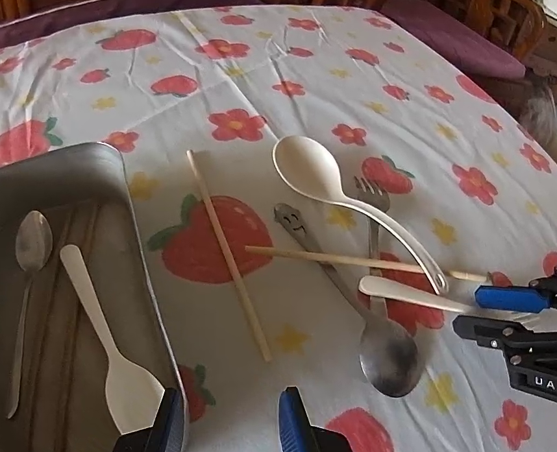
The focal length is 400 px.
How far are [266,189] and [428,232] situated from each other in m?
0.138

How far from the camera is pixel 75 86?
1.306 feet

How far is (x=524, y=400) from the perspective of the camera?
0.757ft

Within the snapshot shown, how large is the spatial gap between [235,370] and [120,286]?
0.093 meters

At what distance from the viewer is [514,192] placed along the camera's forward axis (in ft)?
1.268

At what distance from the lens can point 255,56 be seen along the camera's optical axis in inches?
18.84

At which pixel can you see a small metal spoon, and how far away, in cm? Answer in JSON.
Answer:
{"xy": [32, 262], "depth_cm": 23.3}

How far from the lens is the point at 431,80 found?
20.82 inches

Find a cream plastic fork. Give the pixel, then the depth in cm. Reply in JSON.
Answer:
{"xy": [110, 340], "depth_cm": 20.7}

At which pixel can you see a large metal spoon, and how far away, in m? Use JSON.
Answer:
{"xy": [389, 359], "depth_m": 0.226}

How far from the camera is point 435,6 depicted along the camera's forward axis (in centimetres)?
136.0

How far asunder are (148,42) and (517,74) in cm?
108.0

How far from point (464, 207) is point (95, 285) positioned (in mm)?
320

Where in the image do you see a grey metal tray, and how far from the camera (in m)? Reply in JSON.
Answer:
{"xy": [52, 165], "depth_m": 0.247}

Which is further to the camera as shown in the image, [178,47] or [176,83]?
[178,47]

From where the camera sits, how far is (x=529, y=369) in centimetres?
17.6

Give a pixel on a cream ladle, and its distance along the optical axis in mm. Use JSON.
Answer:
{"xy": [318, 178], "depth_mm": 321}

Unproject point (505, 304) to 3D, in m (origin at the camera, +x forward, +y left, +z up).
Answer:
(0.255, -0.168, -0.049)

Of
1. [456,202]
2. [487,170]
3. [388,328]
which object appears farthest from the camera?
[487,170]

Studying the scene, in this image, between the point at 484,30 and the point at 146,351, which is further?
the point at 484,30

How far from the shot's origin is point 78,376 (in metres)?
0.197

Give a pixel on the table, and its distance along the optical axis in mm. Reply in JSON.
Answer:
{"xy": [298, 54], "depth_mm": 500}

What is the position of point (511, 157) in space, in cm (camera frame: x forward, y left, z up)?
(43.7, -29.2, 9.8)
